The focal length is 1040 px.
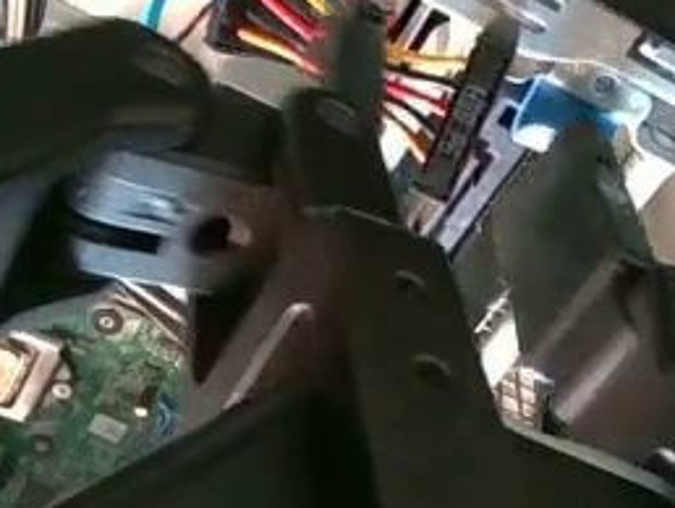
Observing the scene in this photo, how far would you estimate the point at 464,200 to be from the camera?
17.7 cm

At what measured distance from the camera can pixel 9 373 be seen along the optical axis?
394 mm

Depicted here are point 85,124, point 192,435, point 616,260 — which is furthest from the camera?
point 616,260

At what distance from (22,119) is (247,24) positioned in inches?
3.07

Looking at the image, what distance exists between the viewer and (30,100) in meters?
0.098

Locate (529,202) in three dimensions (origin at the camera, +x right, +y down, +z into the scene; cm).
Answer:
(2.8, -0.8, 15.1)

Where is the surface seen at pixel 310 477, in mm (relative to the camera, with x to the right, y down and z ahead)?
(-2, 17, 79)

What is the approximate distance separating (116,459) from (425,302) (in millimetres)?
358

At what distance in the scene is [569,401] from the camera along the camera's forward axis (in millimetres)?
122

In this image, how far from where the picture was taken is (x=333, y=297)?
0.291 feet

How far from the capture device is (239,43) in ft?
0.557

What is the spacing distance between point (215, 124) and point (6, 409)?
12.57 inches

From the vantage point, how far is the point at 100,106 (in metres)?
0.102

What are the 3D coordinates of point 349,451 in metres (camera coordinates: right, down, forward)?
(0.001, 0.014, 0.077)

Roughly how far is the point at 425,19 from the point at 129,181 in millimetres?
63

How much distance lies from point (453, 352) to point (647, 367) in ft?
0.107

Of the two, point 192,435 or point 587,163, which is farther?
point 587,163

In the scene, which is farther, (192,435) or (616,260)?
(616,260)

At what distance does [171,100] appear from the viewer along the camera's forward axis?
0.363ft

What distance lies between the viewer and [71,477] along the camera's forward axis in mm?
435

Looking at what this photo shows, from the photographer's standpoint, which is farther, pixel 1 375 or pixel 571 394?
pixel 1 375

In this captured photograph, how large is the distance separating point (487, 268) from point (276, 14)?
5.7 centimetres

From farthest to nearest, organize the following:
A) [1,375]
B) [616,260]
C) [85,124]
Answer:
[1,375]
[616,260]
[85,124]
